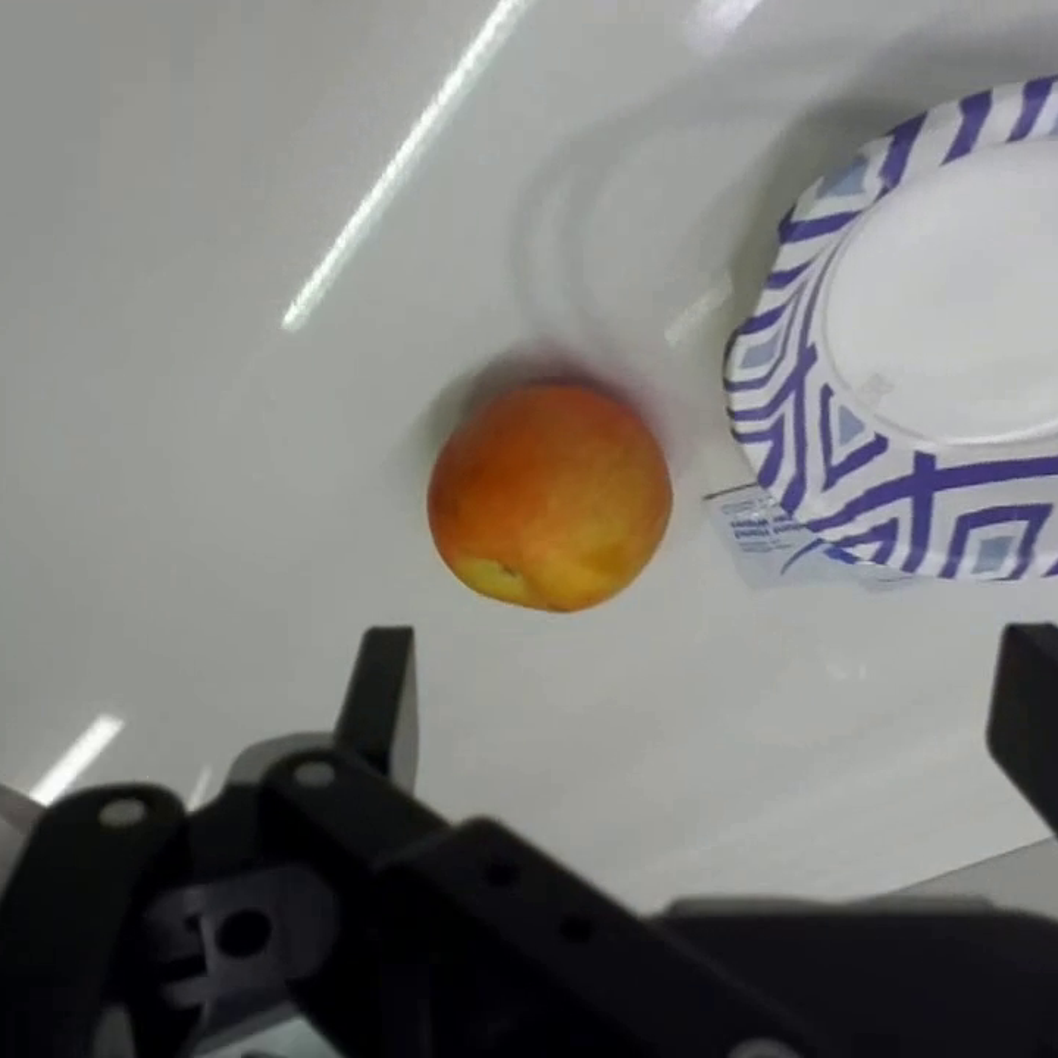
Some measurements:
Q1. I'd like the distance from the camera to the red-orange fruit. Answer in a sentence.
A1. The depth of the red-orange fruit is 13.2 inches.

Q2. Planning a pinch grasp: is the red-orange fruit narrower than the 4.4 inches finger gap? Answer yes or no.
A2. yes

